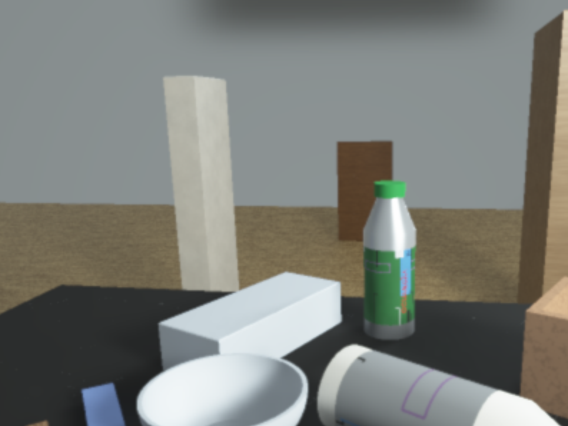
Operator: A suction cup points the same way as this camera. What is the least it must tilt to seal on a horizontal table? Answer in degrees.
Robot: 80 degrees
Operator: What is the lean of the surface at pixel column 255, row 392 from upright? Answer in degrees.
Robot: 38 degrees
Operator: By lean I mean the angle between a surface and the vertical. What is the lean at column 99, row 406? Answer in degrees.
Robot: 90 degrees
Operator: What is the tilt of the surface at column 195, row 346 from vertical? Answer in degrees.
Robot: 0 degrees
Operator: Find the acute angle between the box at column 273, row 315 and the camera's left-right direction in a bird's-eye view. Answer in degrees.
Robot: 51 degrees
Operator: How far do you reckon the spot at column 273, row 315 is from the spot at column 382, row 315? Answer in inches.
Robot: 4.4 inches
